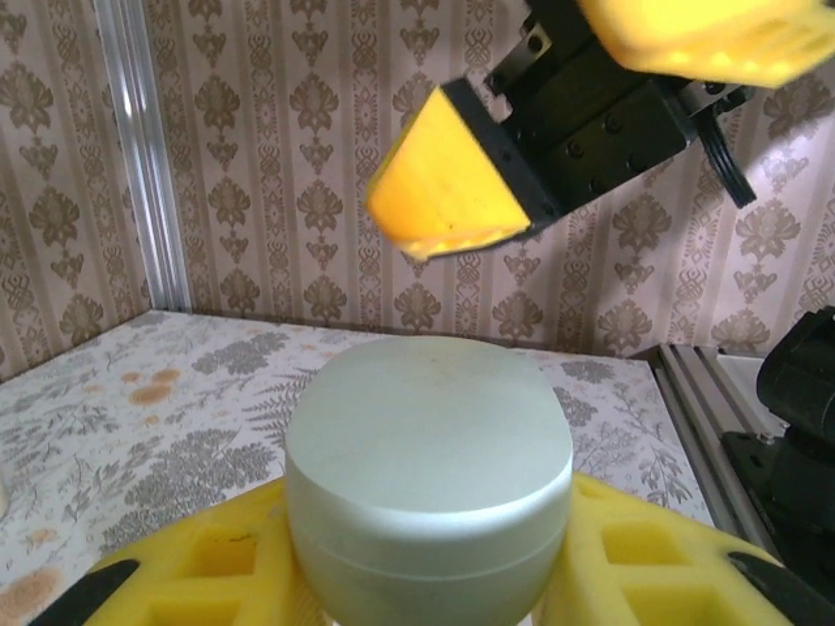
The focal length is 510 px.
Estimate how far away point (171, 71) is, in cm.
68.5
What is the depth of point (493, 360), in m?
0.084
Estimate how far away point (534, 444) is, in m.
0.064
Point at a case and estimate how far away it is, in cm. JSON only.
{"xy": [429, 457], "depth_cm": 6.0}
